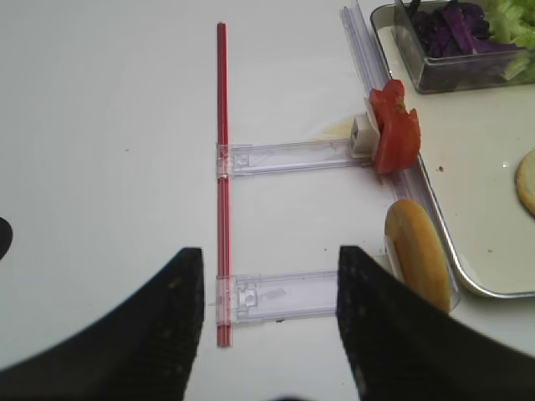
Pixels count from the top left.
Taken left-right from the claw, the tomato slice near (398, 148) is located 11.2 centimeters to the right.
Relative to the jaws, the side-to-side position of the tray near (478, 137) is 21.2 centimeters to the right.
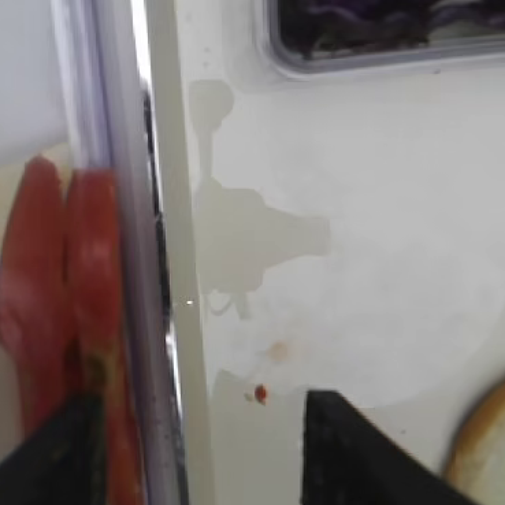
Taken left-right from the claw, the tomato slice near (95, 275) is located 2.3 centimeters to the left.
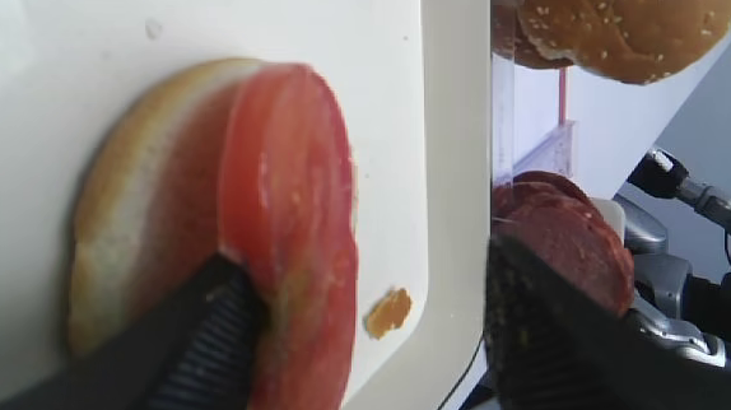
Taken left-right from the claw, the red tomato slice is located 1.6 centimeters to the left.
